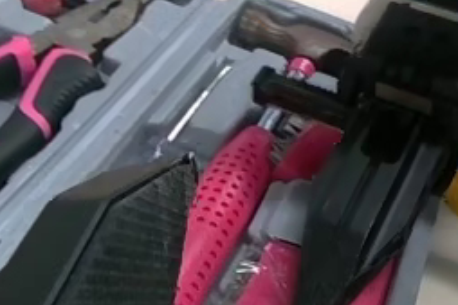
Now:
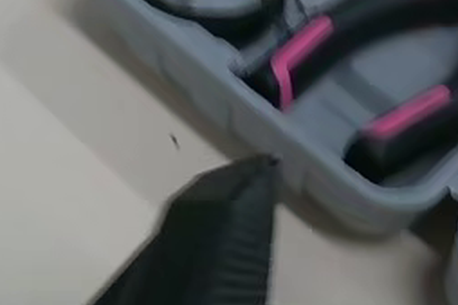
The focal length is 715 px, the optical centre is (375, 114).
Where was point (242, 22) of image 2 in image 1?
out of view
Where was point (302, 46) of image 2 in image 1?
out of view
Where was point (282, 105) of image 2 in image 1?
out of view
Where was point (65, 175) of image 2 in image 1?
out of view
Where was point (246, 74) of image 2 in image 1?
out of view
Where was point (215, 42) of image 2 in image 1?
out of view
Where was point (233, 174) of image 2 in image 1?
on the gripper
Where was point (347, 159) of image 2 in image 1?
out of view
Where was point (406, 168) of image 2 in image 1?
out of view
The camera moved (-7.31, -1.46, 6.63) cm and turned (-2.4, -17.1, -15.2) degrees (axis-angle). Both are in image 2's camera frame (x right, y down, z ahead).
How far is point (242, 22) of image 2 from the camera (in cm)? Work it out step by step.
Match in image 1: out of view, so can't triangulate
Depth ≈ 19.5 cm
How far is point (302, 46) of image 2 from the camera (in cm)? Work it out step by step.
Match in image 1: out of view, so can't triangulate
Depth ≈ 18.6 cm
